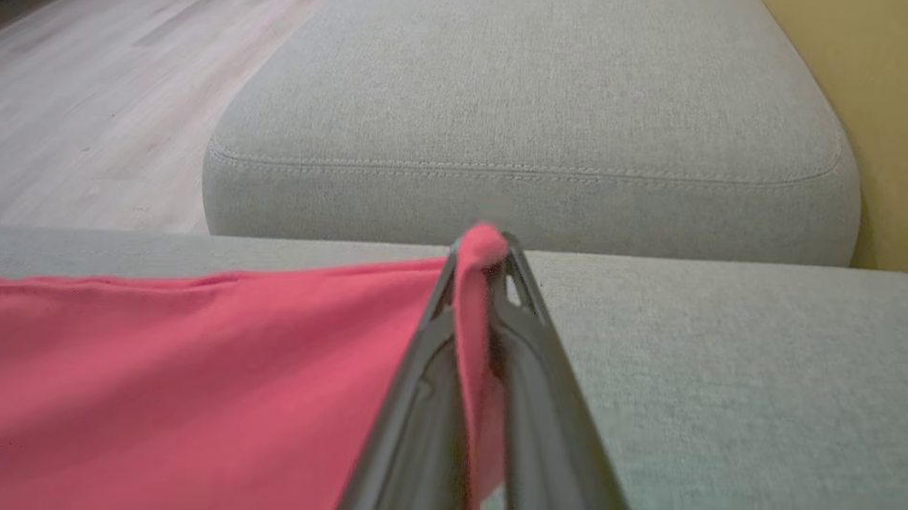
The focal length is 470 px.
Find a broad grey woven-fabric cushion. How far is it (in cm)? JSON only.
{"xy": [544, 81], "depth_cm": 38.1}
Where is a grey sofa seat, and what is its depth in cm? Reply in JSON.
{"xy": [802, 389], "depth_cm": 17.6}
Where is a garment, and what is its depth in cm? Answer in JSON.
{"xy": [86, 394], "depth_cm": 17.6}
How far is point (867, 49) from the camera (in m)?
0.377
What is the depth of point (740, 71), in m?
0.387
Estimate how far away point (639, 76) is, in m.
0.380
